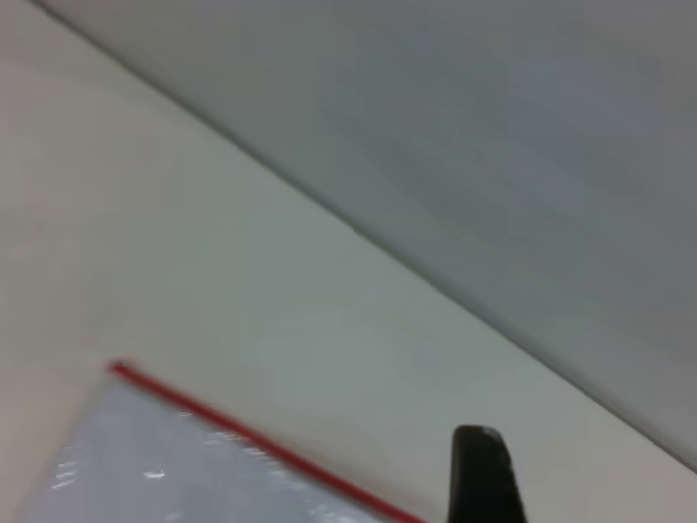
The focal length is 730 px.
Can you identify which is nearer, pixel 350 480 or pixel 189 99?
pixel 350 480

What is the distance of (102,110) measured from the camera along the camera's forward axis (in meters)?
0.776

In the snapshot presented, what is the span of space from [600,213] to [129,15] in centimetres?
48.3

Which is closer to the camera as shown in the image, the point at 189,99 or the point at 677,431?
the point at 677,431

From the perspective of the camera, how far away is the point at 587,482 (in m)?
0.630

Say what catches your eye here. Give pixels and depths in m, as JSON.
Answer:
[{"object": "grey wall", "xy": [510, 126], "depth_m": 0.498}]

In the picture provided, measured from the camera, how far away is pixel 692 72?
1.264 ft

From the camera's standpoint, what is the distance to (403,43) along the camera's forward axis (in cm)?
50.5

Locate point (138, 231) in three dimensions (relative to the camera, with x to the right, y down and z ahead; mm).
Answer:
(-204, -29, 714)

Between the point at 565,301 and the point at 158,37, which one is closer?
the point at 565,301

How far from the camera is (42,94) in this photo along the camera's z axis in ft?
2.561

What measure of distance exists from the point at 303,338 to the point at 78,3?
1.383ft

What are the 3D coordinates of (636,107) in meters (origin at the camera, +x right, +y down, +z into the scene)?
(0.164, -0.088, 0.423)

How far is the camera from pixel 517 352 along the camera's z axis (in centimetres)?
67.9

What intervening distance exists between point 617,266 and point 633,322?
0.063 metres

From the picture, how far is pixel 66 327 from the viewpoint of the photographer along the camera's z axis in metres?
0.668

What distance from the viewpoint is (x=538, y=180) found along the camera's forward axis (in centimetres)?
51.9

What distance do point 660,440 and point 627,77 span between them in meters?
0.385
